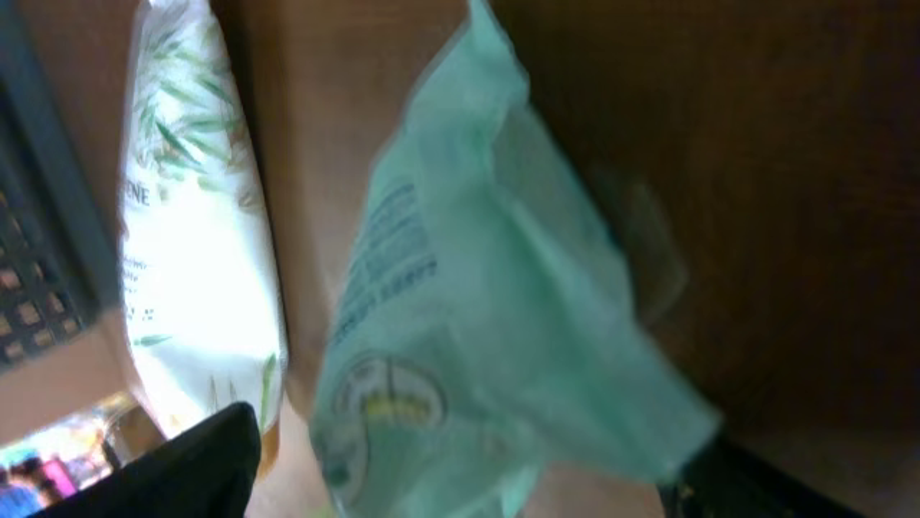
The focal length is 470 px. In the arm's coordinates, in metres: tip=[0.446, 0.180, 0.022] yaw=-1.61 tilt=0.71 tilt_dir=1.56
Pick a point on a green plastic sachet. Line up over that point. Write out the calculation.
Green plastic sachet: pixel (496, 376)
Spot straight below the gripper: (454, 428)
Error right in the picture ~ 0.009 m
Error up in the picture ~ 0.019 m
Picture right, in the arm's axes = (cos(yaw), sin(yaw)) = (cos(-1.61), sin(-1.61)) = (-0.039, -0.999)
Picture up, in the arm's axes = (-sin(yaw), cos(yaw)) = (0.999, -0.039)
Move = error right * picture right + error up * picture up = 0.009 * (-0.039, -0.999) + 0.019 * (0.999, -0.039) = (0.019, -0.010) m
Target = tip + move = (0.446, 0.180) + (0.019, -0.010) = (0.465, 0.170) m
Distance to move = sqrt(0.019**2 + (-0.010)**2) = 0.021 m
Already lined up (within 0.02 m)? 0.021 >= 0.02, so no
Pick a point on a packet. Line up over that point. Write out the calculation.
Packet: pixel (199, 275)
Spot straight below the gripper: (454, 428)
Error right in the picture ~ -0.133 m
Error up in the picture ~ -0.012 m (measured parallel to the ground, though from here the point appears above the landing spot)
Picture right, in the arm's axes = (cos(yaw), sin(yaw)) = (cos(-1.61), sin(-1.61)) = (-0.039, -0.999)
Picture up, in the arm's axes = (-sin(yaw), cos(yaw)) = (0.999, -0.039)
Move = error right * picture right + error up * picture up = -0.133 * (-0.039, -0.999) + (-0.012) * (0.999, -0.039) = (-0.007, 0.133) m
Target = tip + move = (0.446, 0.180) + (-0.007, 0.133) = (0.439, 0.313) m
Distance to move = sqrt((-0.007)**2 + 0.133**2) = 0.133 m
Already lined up (within 0.02 m)? 0.133 >= 0.02, so no
